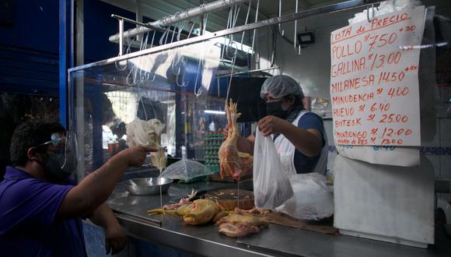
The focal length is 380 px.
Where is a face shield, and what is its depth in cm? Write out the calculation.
Position in the image: (61, 155)
Endpoints: (58, 181), (62, 132)
Size in the image = √((62 − 58)² + (181 − 132)²) = 49 px
Physical size ≈ 24.6 cm
Depth = focal length × physical size / size in the image = 380 × 24.6 / 49 = 190.8 cm
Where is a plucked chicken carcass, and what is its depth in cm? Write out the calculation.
Position in the image: (230, 150)
Endpoints: (230, 99), (235, 179)
Size in the image = √((235 − 230)² + (179 − 99)²) = 80 px
Physical size ≈ 41.9 cm
Depth = focal length × physical size / size in the image = 380 × 41.9 / 80 = 199.0 cm
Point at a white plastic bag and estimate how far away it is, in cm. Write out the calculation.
Position in the image: (269, 175)
Endpoints: (257, 129), (274, 207)
Size in the image = √((274 − 257)² + (207 − 129)²) = 80 px
Physical size ≈ 36.3 cm
Depth = focal length × physical size / size in the image = 380 × 36.3 / 80 = 172.4 cm
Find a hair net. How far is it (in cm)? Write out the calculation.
Position in the image: (281, 86)
Endpoints: (261, 86), (302, 89)
Size in the image = √((302 − 261)² + (89 − 86)²) = 41 px
Physical size ≈ 22.0 cm
Depth = focal length × physical size / size in the image = 380 × 22.0 / 41 = 203.9 cm
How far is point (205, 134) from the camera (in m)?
2.455
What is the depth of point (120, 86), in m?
2.874
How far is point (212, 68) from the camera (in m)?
2.189
